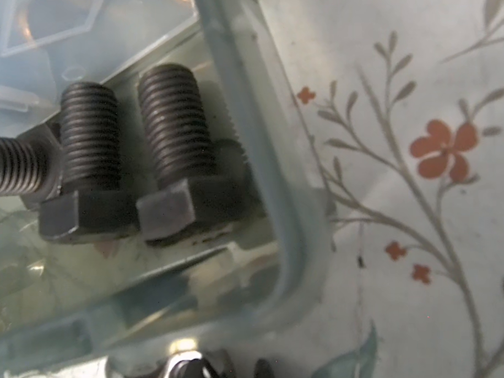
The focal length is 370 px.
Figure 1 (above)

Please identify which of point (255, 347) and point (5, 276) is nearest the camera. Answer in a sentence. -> Comparing point (255, 347) and point (5, 276), the smaller distance from the camera belongs to point (255, 347).
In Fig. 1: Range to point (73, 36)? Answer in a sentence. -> The z-distance from the camera to point (73, 36) is 8.4 cm.
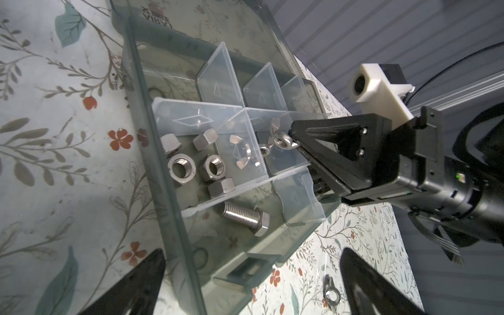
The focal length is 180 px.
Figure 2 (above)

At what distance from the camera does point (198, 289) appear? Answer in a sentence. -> The distance between the lens and point (198, 289) is 9.6 cm.
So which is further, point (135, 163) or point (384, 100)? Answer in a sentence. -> Of point (135, 163) and point (384, 100), the one with the larger depth is point (384, 100).
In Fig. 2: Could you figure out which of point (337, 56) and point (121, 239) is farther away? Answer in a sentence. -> Comparing how far point (337, 56) and point (121, 239) are from the camera, the farther is point (337, 56).
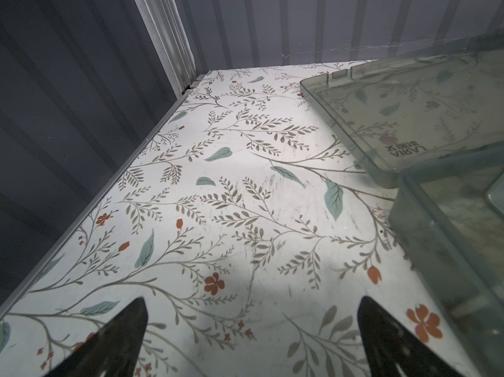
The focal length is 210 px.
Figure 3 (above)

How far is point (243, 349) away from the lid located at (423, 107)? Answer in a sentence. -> A straight line from point (243, 349) to the lid located at (423, 107) would be 27.3 cm long.
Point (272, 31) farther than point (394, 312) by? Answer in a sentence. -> From the viewpoint, point (272, 31) is farther than point (394, 312) by approximately 24.4 cm.
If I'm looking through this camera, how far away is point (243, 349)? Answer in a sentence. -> Looking through the camera, point (243, 349) is about 12.5 cm away.
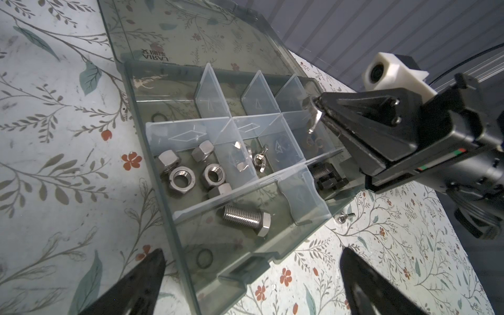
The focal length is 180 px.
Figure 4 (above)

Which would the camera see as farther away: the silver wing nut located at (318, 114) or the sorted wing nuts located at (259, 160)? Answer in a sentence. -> Between the silver wing nut located at (318, 114) and the sorted wing nuts located at (259, 160), the one lying at greater depth is the sorted wing nuts.
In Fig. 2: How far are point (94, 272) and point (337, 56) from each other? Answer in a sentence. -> From point (94, 272) to point (337, 56) it is 60.6 cm.
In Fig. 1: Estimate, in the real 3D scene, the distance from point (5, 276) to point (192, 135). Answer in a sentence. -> Point (192, 135) lies at a distance from point (5, 276) of about 10.0 cm.
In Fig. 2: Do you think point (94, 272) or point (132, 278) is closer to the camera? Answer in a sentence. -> Of point (94, 272) and point (132, 278), the shallower in depth is point (132, 278).
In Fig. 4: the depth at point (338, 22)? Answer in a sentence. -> The range from the camera to point (338, 22) is 42.1 cm.
